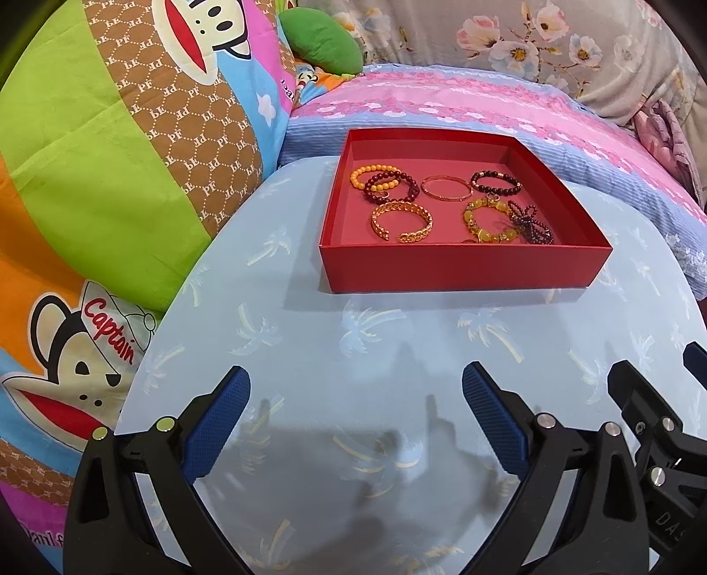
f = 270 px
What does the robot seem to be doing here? Possibly getting ready to handle bracelets
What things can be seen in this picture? Red box, bracelets, table, cartoon-print fabric, flowered bedding, gripper
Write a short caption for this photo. An open gripper faces a red box of bracelets on a pale blue patterned table.
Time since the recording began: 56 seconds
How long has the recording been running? The recording has been running for 56 seconds.
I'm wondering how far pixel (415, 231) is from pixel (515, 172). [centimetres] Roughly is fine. 21
